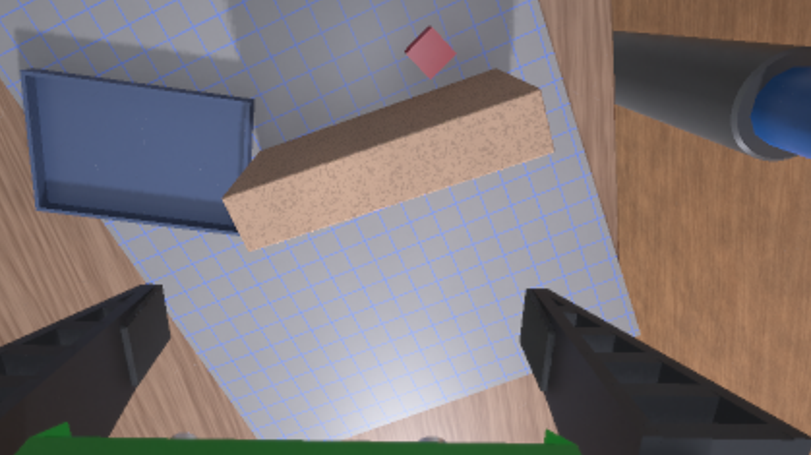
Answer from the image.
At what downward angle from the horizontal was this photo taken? 65 degrees
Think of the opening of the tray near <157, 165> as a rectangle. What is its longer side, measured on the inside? 16.7cm
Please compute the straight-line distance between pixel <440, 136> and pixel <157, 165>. 25.2cm
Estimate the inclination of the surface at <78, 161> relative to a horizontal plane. 0 degrees
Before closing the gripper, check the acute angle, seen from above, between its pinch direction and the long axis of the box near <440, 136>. 20 degrees
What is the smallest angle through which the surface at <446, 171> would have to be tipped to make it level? 0 degrees
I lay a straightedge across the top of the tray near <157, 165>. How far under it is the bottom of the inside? 1.2cm
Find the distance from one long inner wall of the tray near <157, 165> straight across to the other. 11.0cm
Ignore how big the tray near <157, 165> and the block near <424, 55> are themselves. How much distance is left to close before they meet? 12.5cm
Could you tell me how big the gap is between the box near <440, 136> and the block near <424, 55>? 1.3cm
